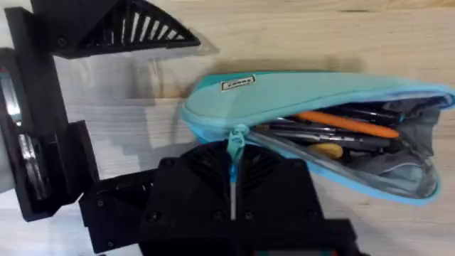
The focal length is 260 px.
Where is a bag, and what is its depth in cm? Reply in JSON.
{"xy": [298, 96], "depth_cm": 20.1}
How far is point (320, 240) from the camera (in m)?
0.103
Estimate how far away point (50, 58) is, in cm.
15.8
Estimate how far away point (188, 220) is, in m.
0.124
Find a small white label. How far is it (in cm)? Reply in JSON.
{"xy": [236, 84], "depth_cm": 22.1}
